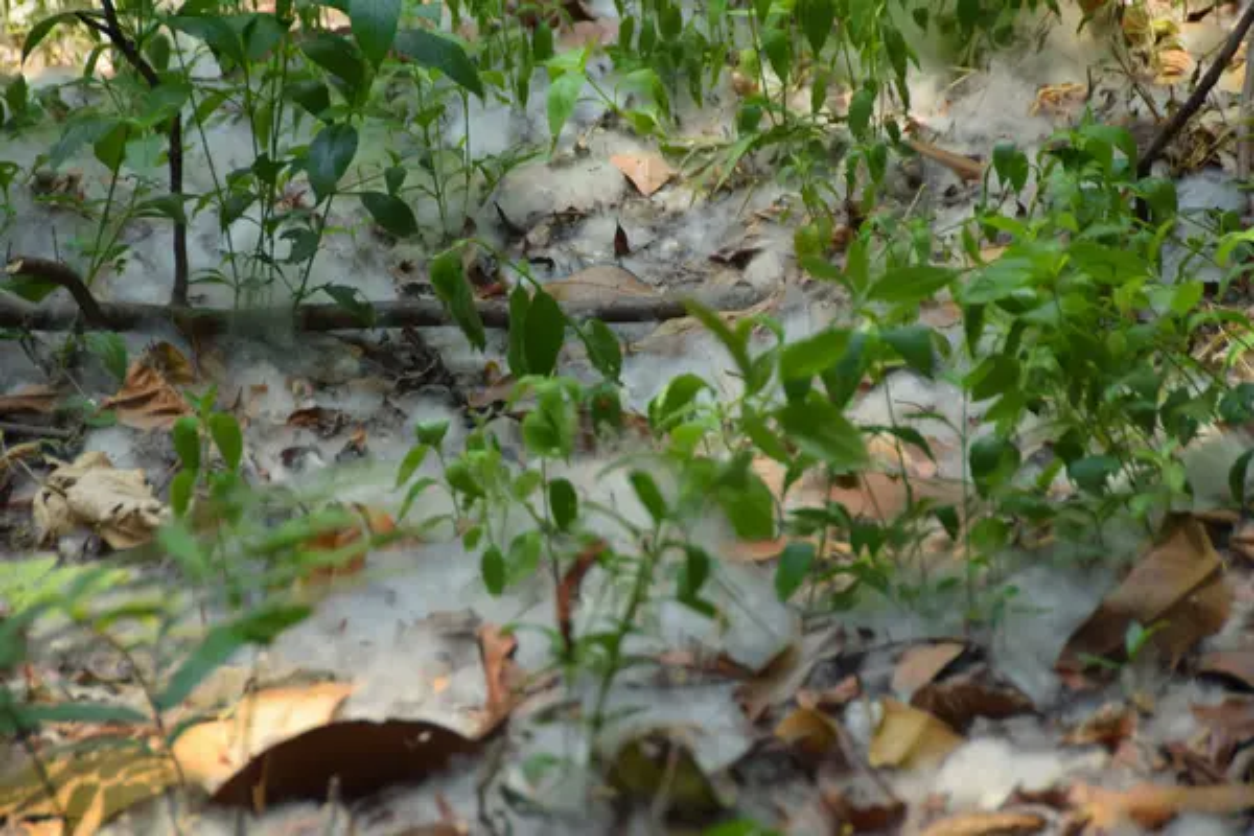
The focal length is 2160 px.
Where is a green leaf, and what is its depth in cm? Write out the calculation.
Position in the image: (228, 648)
Endpoints: (153, 701), (302, 605)
Size in the image = sqrt((302 - 153)**2 + (701 - 605)**2) = 177 px
Actual size ~ 8.1 cm
Depth = focal length * actual size / size in the image = 2160 * 8.1 / 177 = 98.8 cm
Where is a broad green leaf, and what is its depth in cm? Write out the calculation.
Position in the image: (458, 295)
Endpoints: (439, 253), (481, 350)
Size in the image = sqrt((481 - 439)**2 + (350 - 253)**2) = 106 px
Actual size ~ 6.5 cm
Depth = focal length * actual size / size in the image = 2160 * 6.5 / 106 = 132.5 cm
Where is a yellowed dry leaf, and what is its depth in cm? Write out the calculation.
Position in the image: (256, 730)
Endpoints: (180, 765), (350, 684)
Size in the image = sqrt((350 - 180)**2 + (765 - 684)**2) = 188 px
Actual size ~ 9.6 cm
Depth = focal length * actual size / size in the image = 2160 * 9.6 / 188 = 110.3 cm
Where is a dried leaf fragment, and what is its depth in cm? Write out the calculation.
Position in the image: (99, 502)
Endpoints: (36, 494), (166, 513)
Size in the image = sqrt((166 - 36)**2 + (513 - 494)**2) = 131 px
Actual size ~ 8.0 cm
Depth = focal length * actual size / size in the image = 2160 * 8.0 / 131 = 131.9 cm
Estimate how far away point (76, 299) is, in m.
1.47
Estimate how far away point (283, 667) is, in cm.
115.2
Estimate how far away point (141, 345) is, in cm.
149.2
